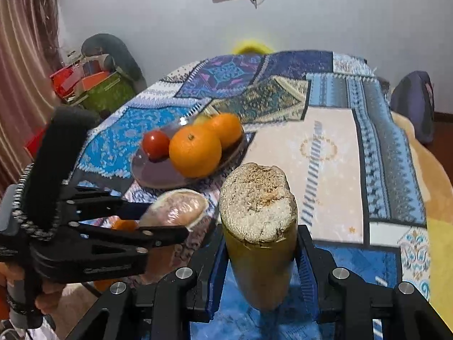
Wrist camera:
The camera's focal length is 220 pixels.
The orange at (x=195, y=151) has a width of 2.5 in.
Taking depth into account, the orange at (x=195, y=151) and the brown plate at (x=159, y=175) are 4.3 in apart.
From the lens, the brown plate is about 12.5 in away.
